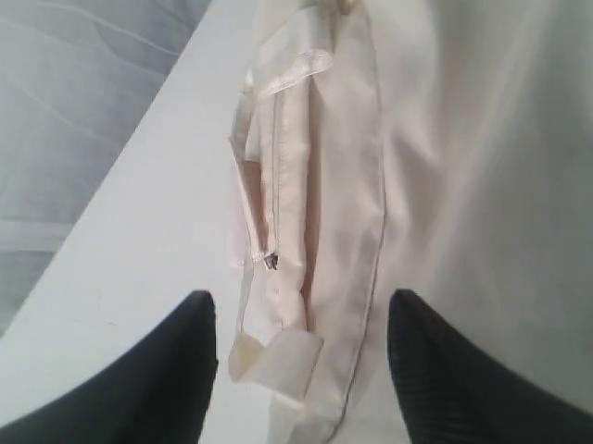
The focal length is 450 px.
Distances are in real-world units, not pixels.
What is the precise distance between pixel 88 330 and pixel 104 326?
2.8 centimetres

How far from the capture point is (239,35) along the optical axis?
1.733 feet

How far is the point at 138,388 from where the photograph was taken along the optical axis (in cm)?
7.4

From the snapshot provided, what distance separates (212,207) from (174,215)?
0.189 ft

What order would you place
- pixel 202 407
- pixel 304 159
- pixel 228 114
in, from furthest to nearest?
pixel 228 114, pixel 304 159, pixel 202 407

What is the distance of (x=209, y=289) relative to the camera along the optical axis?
468 mm

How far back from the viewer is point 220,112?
517 mm

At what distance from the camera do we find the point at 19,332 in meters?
0.633

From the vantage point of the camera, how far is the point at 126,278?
1.769 feet

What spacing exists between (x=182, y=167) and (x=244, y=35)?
0.551ft

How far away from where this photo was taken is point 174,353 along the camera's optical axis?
8.6 cm

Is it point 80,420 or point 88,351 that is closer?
point 80,420

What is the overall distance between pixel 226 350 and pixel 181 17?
44.4cm

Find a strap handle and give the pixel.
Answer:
(278, 355)

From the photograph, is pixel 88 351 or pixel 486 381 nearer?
pixel 486 381

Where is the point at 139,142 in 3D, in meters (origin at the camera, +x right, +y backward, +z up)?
(-0.200, -0.587, 0.075)

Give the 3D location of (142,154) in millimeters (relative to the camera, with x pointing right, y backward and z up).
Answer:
(-193, -578, 60)

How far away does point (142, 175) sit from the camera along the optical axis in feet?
1.859
